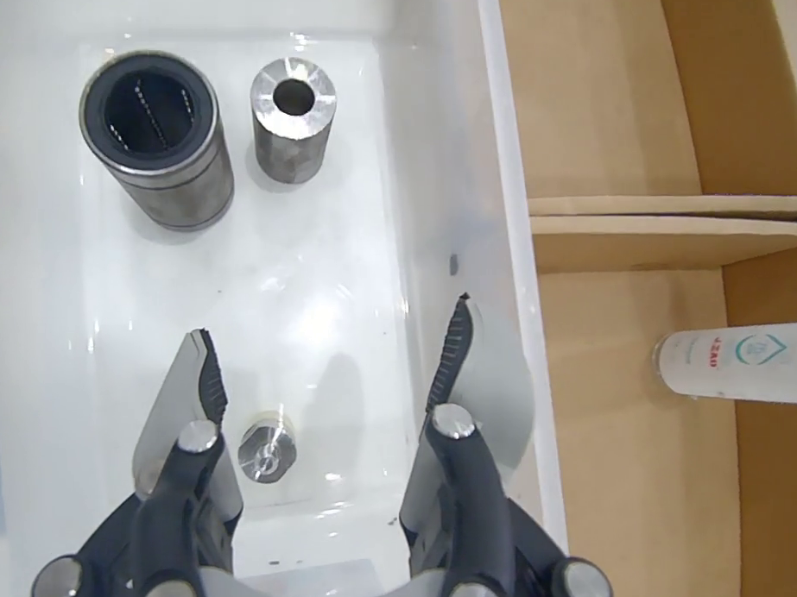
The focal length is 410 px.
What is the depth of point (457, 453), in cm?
8.3
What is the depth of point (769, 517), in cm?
23.8
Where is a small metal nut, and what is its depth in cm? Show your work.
Location: (268, 458)
Endpoints: (267, 411), (267, 483)
Apparent size = 483 - 411 = 72 px
True size ≈ 3.7 cm
Depth = focal length × true size / apparent size = 410 × 3.7 / 72 = 21.1 cm
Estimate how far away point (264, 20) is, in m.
0.225
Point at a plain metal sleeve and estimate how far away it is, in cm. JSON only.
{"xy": [290, 120], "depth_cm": 17.9}
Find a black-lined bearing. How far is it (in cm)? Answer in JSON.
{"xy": [157, 137], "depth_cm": 18.5}
